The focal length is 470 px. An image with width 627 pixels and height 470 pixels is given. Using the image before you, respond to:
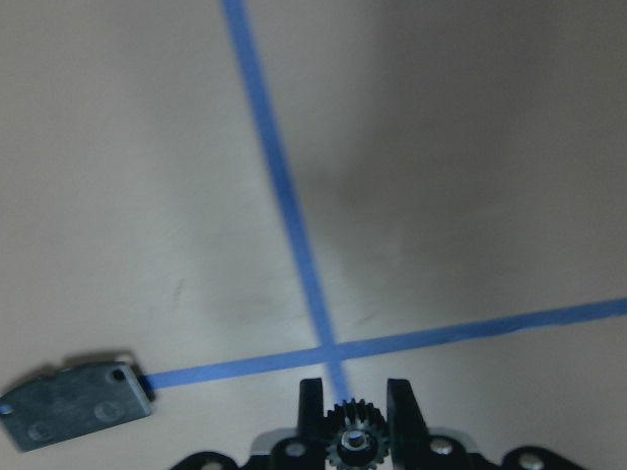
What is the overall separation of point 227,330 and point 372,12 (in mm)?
174

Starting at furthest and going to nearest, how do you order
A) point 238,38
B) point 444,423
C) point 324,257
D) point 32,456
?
point 32,456 → point 444,423 → point 324,257 → point 238,38

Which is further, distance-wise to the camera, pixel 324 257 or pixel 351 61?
pixel 324 257

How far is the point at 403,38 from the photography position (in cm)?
21.1

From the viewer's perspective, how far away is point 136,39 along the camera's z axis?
0.712 ft

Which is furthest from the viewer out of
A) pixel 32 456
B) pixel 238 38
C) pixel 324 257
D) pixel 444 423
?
pixel 32 456

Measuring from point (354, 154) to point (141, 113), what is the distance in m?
0.104

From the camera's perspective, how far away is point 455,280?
0.793 feet

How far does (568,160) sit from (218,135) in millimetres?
167

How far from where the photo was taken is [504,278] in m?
0.240

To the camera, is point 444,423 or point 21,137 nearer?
point 21,137

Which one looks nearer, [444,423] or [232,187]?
[232,187]

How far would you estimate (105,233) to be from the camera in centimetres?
24.5

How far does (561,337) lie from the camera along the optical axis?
0.248 meters

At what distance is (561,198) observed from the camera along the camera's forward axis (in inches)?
8.93

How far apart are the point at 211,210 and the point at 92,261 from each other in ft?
0.233

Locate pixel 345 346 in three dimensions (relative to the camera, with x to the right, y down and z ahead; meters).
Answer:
(0.017, 0.061, 0.256)

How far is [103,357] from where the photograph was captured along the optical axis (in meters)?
0.265

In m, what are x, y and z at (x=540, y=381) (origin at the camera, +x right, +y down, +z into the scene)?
(0.124, 0.080, 0.256)

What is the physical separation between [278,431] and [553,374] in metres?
0.157

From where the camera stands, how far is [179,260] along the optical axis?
0.809ft

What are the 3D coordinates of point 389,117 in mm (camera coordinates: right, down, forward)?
(35, -55, 221)

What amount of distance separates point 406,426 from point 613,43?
0.192 metres
